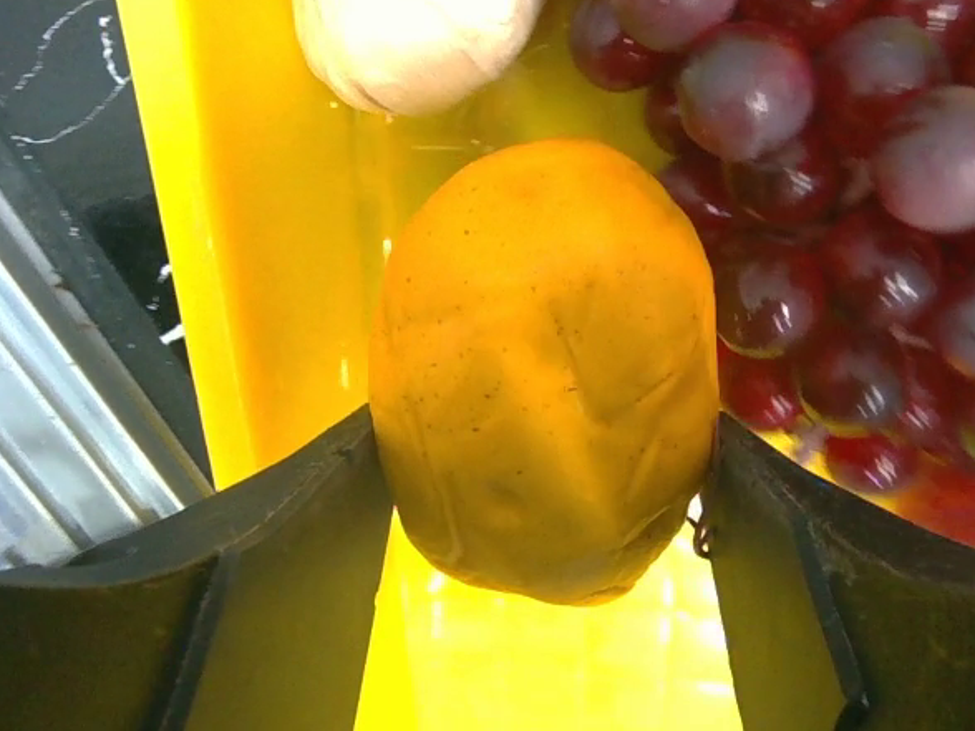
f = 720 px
Grasp planning: width of the orange-yellow toy fruit at <543, 334>? Answer: 5.5 centimeters
